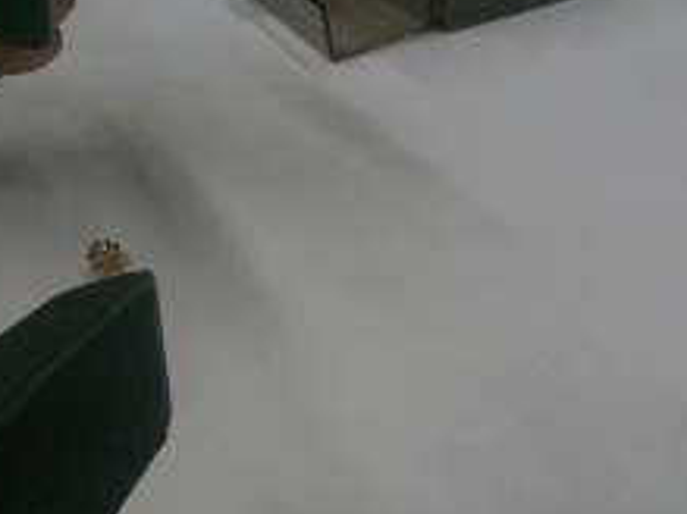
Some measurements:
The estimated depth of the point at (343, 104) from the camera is 0.324 m.
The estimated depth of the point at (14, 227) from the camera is 0.271 m.
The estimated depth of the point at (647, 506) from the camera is 0.152 m.
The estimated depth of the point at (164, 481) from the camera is 0.175 m.
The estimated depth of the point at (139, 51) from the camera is 0.400 m.
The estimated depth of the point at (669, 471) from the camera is 0.157 m.
